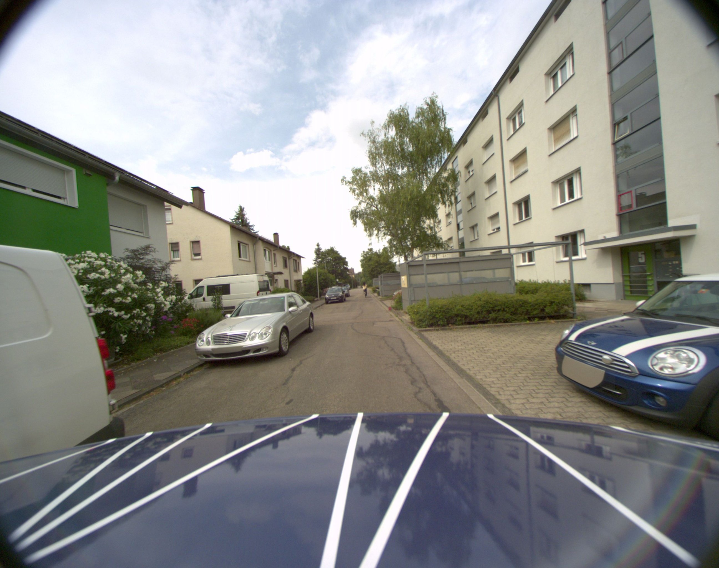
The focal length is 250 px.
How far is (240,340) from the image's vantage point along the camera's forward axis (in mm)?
5081

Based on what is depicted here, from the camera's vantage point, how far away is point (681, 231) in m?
7.62

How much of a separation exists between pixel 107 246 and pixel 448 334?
1134 centimetres

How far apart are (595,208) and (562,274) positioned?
11.1ft

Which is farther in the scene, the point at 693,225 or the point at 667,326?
the point at 693,225

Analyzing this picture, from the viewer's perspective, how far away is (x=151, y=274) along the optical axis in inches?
285

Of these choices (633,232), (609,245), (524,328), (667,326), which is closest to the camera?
(667,326)

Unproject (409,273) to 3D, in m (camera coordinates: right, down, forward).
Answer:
(2.04, -0.55, 10.58)

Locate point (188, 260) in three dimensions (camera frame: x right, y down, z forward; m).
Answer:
(-12.29, -1.90, 18.00)

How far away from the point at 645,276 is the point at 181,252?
2491cm

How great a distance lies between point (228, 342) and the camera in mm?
5083

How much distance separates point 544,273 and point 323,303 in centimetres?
1737

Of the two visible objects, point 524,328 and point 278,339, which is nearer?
point 278,339

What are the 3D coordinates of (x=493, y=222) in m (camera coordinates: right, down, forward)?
(10.22, -4.96, 19.43)

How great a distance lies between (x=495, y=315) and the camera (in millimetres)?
7665

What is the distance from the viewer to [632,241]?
28.7 feet

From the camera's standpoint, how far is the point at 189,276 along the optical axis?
709 inches

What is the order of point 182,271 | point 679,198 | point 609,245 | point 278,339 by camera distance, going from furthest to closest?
point 182,271 > point 609,245 > point 679,198 > point 278,339

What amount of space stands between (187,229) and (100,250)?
10841 mm

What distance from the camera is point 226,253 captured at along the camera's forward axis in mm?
17966

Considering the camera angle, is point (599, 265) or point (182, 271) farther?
point (182, 271)

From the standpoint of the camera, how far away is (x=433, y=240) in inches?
835

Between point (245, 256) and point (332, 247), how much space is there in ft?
146
